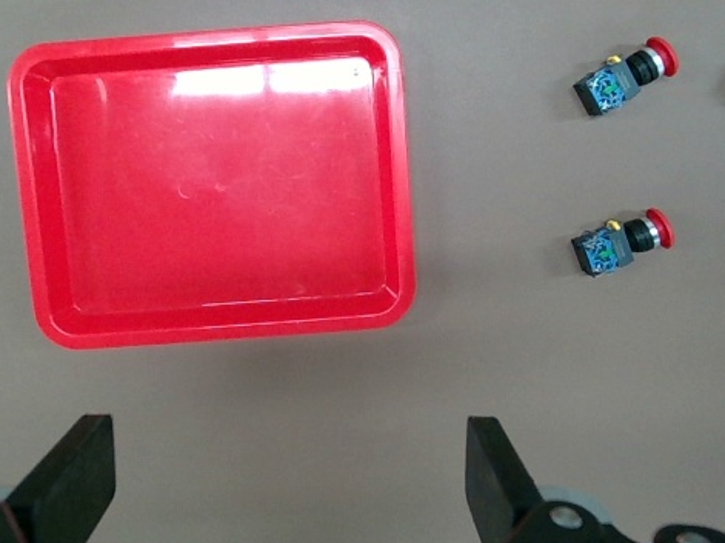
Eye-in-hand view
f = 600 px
[request] How far from the tips of my gripper is the red tray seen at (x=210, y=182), in inches?
[reply] About 15.5 inches.
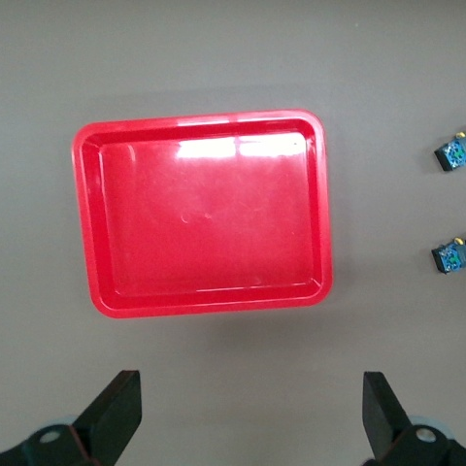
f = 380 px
[request] How far from the tips of my gripper is the red tray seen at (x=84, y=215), in inches?
[reply] About 16.8 inches.
